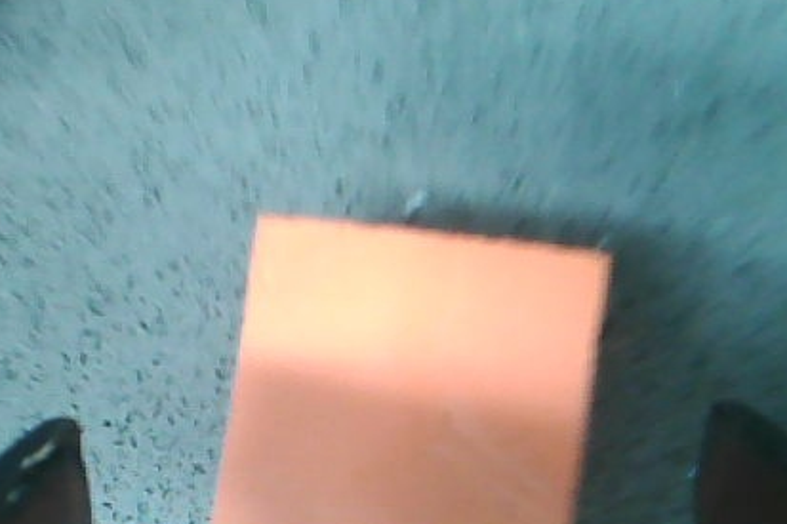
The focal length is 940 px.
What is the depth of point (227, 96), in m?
0.231
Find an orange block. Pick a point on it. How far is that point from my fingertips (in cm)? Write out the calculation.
Where the fingertips would meet: at (414, 483), depth ≈ 11.7 cm
Orange block: at (403, 456), depth ≈ 15.3 cm
Forward = object depth − fingertip depth = 15.3 − 11.7 = 3.6 cm
Right of the fingertips ≈ -0.1 cm
Down from the fingertips ≈ 0.6 cm
Total distance = √(forward² + right² + down²) = √(3.6² + (-0.1)² + 0.6²) = 3.7 cm
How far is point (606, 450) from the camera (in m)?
0.207
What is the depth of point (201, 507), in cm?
21.4
